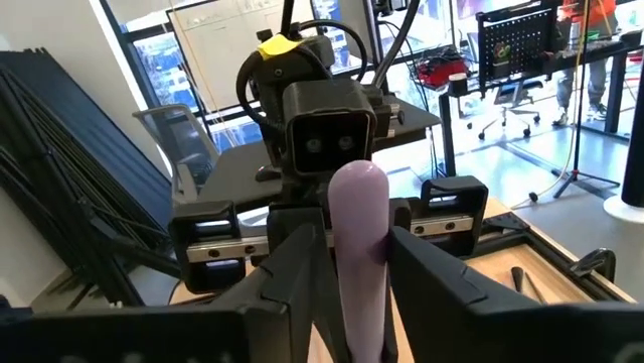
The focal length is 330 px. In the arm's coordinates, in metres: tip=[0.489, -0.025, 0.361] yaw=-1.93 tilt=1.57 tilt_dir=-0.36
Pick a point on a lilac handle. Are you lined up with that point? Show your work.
Lilac handle: pixel (359, 242)
Going straight down, the gripper lands at: (372, 292)
Error right in the image ~ -0.001 m
Error up in the image ~ -0.007 m, after correcting for the viewing angle (in raw pixels, the point is above the landing spot)
Image right, in the arm's axes = (cos(yaw), sin(yaw)) = (cos(-1.93), sin(-1.93)) = (-0.352, -0.936)
Image up, in the arm's axes = (-sin(yaw), cos(yaw)) = (0.936, -0.352)
Move = error right * image right + error up * image up = -0.001 * (-0.352, -0.936) + (-0.007) * (0.936, -0.352) = (-0.006, 0.003) m
Goal = tip + move = (0.489, -0.025) + (-0.006, 0.003) = (0.483, -0.022) m
Distance to move = sqrt((-0.006)**2 + 0.003**2) = 0.007 m
Lined up (within 0.02 m)? 0.007 < 0.02, so yes
